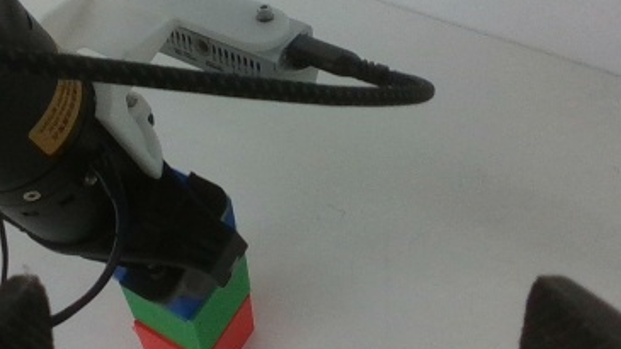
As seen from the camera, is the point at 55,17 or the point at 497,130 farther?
the point at 497,130

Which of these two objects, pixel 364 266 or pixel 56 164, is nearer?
pixel 56 164

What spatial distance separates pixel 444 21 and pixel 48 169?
0.460m

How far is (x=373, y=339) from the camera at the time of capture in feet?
1.624

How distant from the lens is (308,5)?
2.139ft

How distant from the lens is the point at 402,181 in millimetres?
561

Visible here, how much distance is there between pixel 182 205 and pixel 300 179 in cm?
25.5

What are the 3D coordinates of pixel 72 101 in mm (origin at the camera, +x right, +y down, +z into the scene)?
(-78, -24, 247)

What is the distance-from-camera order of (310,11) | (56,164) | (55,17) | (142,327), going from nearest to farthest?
1. (56,164)
2. (55,17)
3. (142,327)
4. (310,11)

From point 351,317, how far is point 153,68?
33.3cm

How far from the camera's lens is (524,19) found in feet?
2.012

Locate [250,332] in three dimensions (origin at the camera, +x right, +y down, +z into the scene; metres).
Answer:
(-0.038, 0.099, 0.488)

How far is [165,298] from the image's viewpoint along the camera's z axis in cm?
33.7

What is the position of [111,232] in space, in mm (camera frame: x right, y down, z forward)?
(-78, 23, 300)

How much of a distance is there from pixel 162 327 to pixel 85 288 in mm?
105

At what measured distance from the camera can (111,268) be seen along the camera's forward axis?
11.74 inches

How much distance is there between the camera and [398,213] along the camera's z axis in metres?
0.546

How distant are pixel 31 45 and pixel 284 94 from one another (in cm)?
8.0

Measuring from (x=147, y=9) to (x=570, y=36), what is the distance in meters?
0.414

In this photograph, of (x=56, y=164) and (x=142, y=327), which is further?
(x=142, y=327)

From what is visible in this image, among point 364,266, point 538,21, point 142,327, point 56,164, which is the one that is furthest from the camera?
point 538,21

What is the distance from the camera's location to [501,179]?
1.857 ft

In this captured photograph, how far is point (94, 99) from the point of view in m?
0.264
